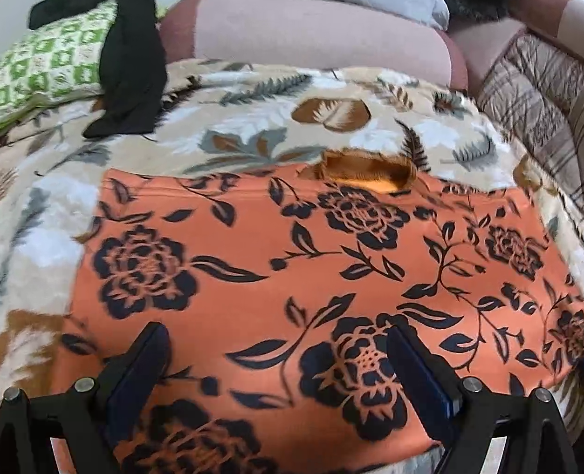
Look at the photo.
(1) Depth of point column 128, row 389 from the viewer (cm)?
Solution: 6.8 cm
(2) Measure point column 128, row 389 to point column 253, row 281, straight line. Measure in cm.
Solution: 11.2 cm
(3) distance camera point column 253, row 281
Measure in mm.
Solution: 175 mm
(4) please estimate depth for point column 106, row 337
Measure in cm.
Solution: 13.0 cm
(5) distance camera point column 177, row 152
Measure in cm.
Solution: 31.4 cm
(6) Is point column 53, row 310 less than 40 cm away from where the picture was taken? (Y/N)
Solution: Y
